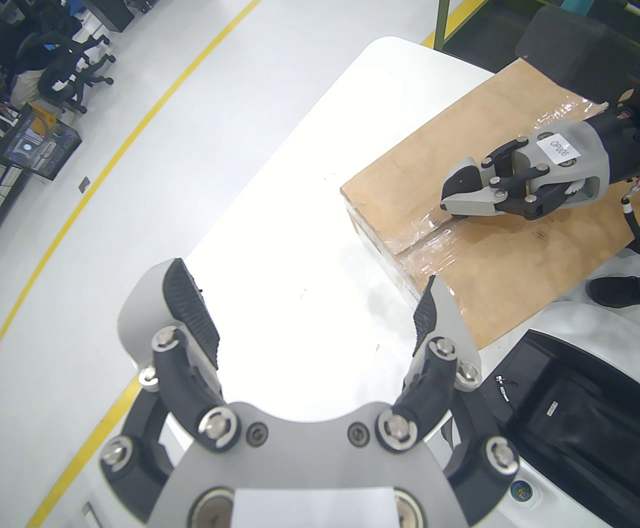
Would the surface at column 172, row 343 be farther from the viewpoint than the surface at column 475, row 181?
No.
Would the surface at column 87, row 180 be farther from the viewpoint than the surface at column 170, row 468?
Yes.
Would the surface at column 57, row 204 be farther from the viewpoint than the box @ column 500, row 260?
Yes.
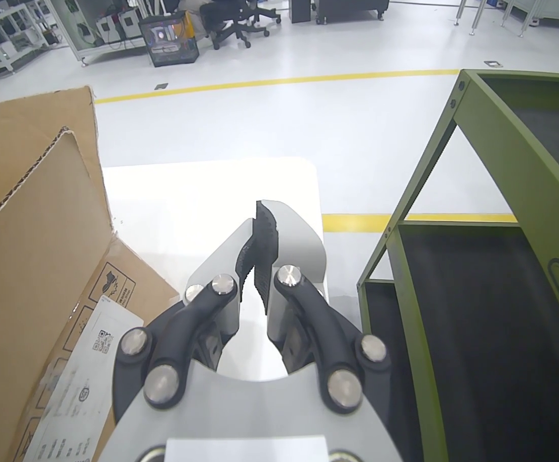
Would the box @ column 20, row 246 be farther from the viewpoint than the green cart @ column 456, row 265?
No.
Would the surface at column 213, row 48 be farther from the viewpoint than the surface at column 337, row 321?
Yes.
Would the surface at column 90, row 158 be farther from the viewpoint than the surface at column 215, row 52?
No.
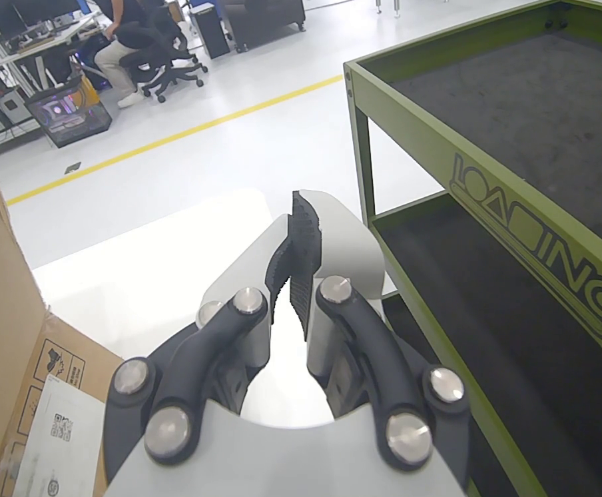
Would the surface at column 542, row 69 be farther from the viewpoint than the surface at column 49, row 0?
No.
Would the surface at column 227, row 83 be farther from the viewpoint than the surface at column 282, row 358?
Yes.
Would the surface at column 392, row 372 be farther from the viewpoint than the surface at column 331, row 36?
No.
